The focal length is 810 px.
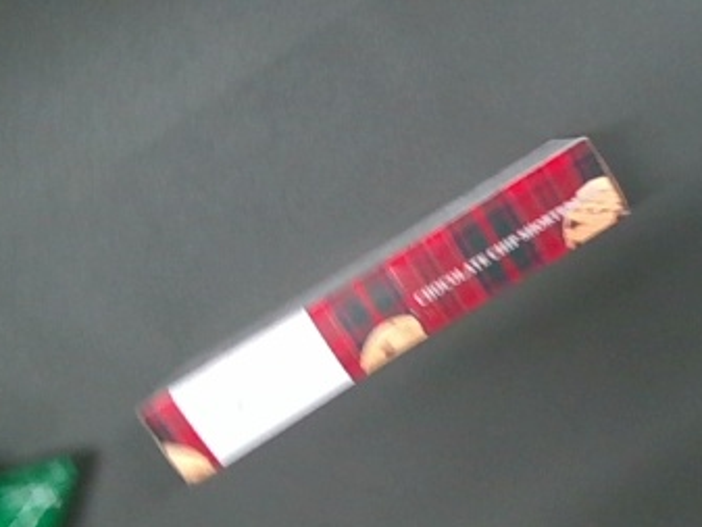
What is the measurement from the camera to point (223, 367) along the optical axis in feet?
1.202

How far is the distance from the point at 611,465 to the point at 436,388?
0.116 metres

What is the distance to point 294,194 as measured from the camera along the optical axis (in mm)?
438

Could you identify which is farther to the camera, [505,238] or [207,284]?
[207,284]

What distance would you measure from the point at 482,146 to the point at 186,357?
0.196m

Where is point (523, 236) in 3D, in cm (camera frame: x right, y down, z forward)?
(7.6, -1.2, 35.2)

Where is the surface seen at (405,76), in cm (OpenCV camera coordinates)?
(2.9, -9.6, 42.7)

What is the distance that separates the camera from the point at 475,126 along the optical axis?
429 mm

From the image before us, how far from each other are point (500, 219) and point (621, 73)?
0.131 metres

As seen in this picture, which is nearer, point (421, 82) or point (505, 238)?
point (505, 238)

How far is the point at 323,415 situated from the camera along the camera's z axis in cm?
45.6

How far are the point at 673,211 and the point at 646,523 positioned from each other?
0.189 meters

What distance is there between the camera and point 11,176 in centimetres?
44.2

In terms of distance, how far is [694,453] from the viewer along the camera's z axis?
45.2cm

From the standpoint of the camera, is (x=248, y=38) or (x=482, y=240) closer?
(x=482, y=240)

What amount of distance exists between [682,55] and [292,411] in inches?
10.73

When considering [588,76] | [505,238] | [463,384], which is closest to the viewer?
[505,238]

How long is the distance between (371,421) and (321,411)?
0.029m

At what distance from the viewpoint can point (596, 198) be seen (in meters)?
0.348

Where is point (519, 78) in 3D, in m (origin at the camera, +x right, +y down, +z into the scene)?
(0.088, -0.096, 0.424)

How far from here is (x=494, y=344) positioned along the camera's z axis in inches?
17.62

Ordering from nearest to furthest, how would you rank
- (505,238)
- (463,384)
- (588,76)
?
(505,238)
(588,76)
(463,384)

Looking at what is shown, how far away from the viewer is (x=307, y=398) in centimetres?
36.7
